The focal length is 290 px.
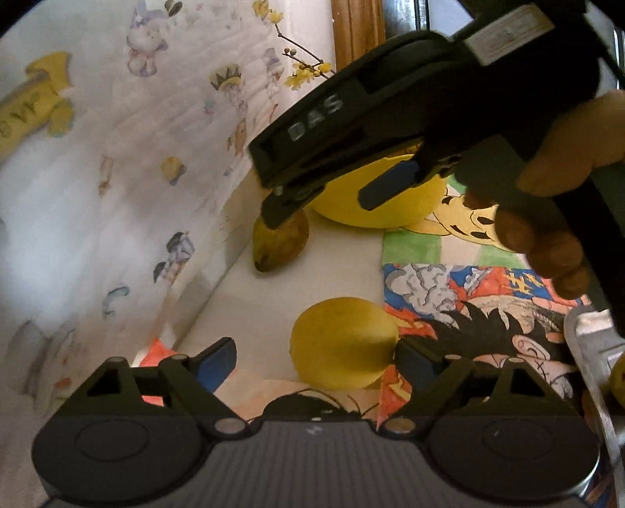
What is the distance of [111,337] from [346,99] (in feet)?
0.456

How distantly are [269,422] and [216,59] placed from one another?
21.2 centimetres

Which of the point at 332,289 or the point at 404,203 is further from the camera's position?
the point at 404,203

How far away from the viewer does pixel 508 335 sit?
0.184 metres

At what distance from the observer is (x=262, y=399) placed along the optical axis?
0.164 m

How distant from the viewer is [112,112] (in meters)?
0.087

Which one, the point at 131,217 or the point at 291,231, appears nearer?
the point at 131,217

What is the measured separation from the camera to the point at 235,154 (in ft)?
0.665

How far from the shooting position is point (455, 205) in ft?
1.160

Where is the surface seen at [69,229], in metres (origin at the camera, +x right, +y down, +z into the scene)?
(-0.084, -0.014, 0.072)

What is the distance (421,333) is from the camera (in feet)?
0.640

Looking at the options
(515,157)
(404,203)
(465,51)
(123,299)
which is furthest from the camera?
(404,203)

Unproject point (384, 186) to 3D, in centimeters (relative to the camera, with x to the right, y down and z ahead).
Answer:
(3.8, -4.5, 14.9)

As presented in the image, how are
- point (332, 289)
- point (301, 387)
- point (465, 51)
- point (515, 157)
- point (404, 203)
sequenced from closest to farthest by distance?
point (465, 51) → point (515, 157) → point (301, 387) → point (332, 289) → point (404, 203)

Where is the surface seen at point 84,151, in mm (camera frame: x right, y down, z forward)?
(-81, -42, 71)

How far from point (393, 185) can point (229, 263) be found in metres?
0.171

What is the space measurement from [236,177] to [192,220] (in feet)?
0.212

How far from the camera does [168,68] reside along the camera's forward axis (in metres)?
0.125

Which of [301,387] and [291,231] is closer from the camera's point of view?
[301,387]

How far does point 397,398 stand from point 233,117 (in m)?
0.218

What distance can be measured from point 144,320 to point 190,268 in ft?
0.255

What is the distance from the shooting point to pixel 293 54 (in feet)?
0.805

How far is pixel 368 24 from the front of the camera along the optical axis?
0.301 metres
